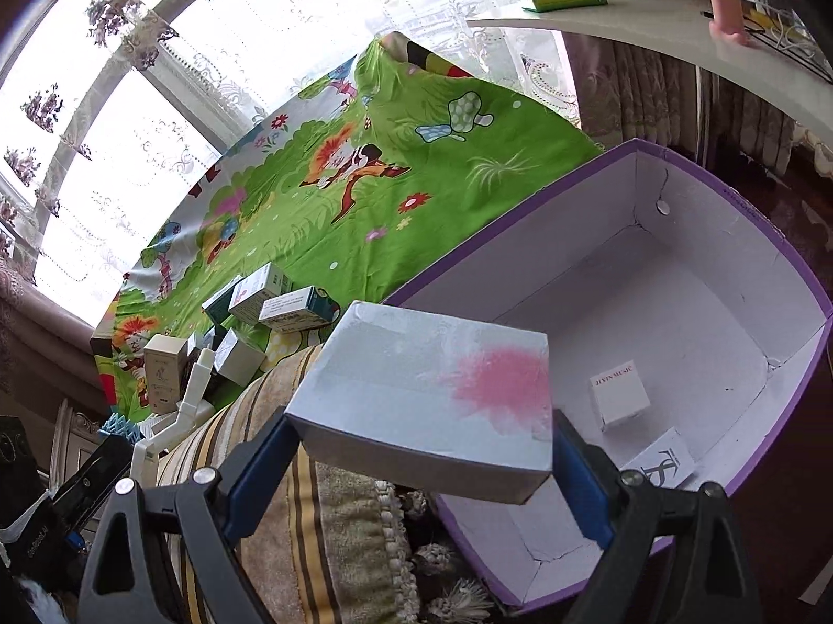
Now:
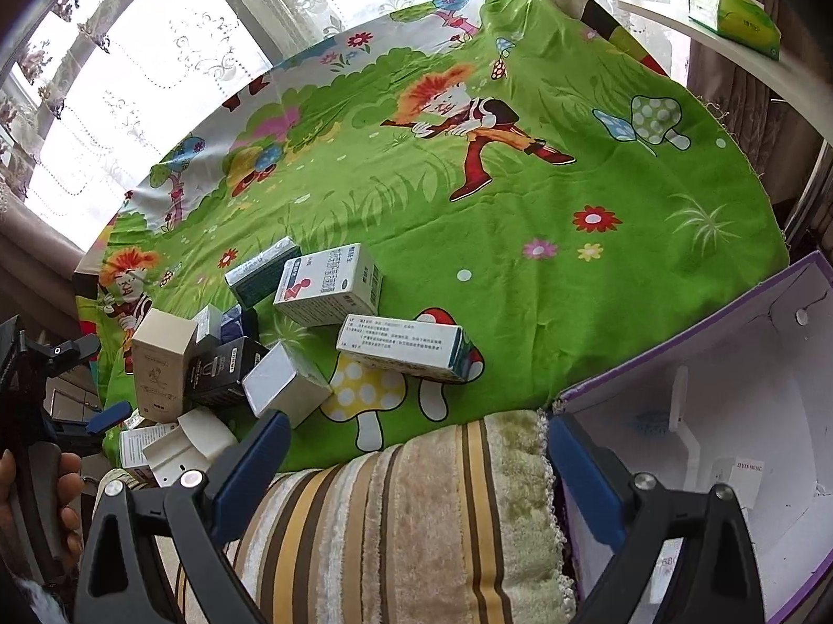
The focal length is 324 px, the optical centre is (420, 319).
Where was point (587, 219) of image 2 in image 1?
[406, 204]
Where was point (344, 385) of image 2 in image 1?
[271, 349]
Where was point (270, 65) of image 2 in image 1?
[218, 155]
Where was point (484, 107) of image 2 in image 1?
[361, 153]
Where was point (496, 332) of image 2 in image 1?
[347, 290]
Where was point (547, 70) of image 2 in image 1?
[393, 109]
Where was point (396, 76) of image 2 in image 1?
[307, 146]
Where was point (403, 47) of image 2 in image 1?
[310, 120]
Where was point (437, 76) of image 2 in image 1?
[333, 138]
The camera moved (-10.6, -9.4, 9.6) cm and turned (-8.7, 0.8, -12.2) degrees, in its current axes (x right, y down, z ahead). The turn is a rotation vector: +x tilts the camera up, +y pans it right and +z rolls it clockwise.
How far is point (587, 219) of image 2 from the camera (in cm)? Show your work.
Match in image 1: (406, 204)
Lens distortion: too large to triangulate
Depth ≈ 20.0 cm
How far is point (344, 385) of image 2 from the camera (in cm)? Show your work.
Match in image 1: (271, 349)
Lens distortion: too large to triangulate
Depth ≈ 21.3 cm
